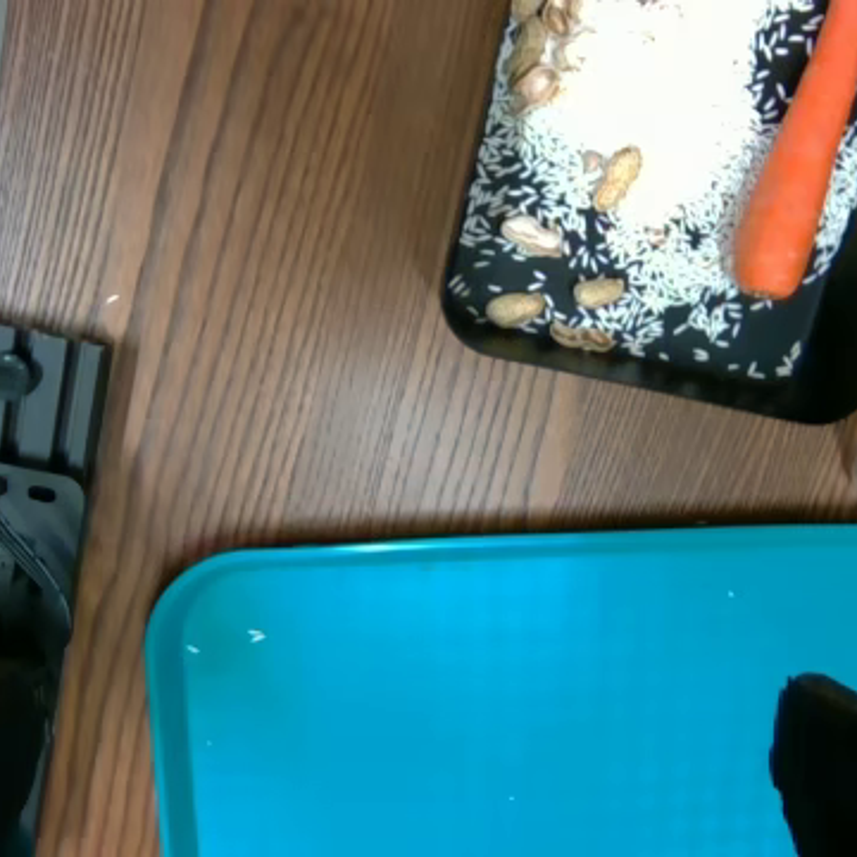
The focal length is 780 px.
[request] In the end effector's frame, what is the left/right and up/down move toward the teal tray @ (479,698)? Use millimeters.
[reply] Shift 34 millimeters to the right and 212 millimeters down.
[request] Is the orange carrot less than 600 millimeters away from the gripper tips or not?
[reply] Yes.
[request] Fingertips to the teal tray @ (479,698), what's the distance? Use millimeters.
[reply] That's about 301 millimeters.
